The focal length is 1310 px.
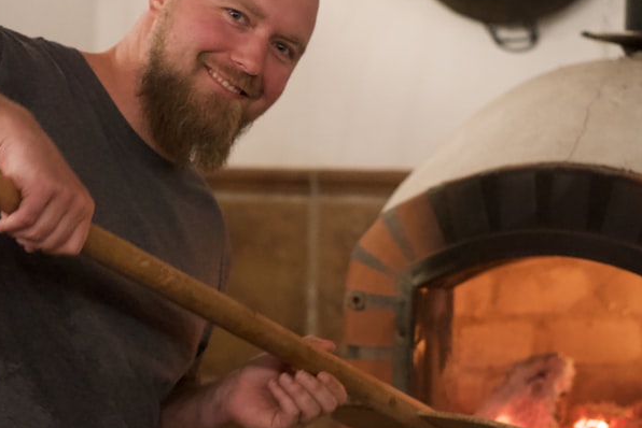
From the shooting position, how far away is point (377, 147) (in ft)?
11.7

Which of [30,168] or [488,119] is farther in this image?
[488,119]

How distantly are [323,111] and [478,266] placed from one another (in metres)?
1.09

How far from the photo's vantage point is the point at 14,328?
1.49 metres

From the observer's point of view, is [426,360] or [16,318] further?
[426,360]

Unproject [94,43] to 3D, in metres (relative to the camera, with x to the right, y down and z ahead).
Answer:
(-0.66, -0.50, 3.79)

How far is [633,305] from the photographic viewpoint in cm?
295

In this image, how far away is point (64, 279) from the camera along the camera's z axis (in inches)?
60.6

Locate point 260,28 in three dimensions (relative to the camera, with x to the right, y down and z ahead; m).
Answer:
(-0.08, -0.25, 1.74)

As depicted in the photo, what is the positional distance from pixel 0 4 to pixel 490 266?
161 cm

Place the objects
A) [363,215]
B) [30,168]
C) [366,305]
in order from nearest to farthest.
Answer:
[30,168]
[366,305]
[363,215]

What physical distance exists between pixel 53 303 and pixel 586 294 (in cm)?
173

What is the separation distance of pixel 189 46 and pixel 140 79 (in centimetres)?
8

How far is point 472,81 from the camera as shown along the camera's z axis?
3.46 m

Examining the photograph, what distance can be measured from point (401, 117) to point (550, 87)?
2.67 feet

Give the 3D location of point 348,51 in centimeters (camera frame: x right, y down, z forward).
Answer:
(7, -45, 359)

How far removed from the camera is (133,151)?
65.2 inches

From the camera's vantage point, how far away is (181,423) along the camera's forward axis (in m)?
1.81

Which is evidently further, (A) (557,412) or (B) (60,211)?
(A) (557,412)

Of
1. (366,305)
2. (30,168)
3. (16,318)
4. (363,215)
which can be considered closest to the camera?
(30,168)

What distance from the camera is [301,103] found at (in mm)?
3637

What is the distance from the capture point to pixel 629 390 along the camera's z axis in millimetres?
2924

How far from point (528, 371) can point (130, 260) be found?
155 cm
